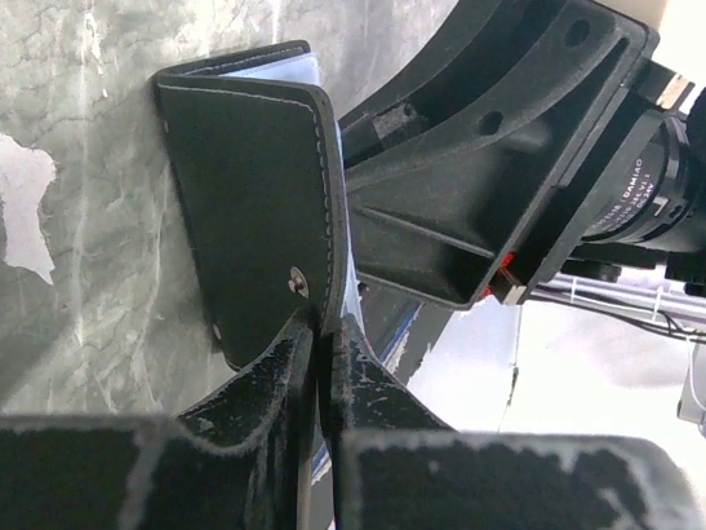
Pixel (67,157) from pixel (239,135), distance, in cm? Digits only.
4.7
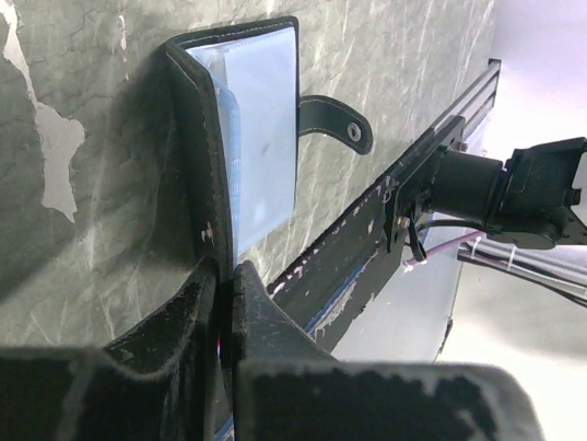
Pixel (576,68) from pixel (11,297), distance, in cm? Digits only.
70.4
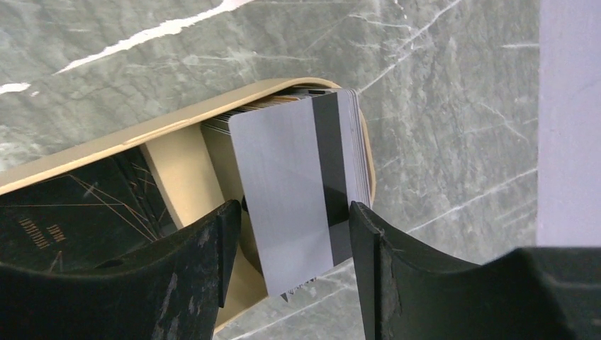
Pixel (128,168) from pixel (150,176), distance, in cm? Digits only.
1.1
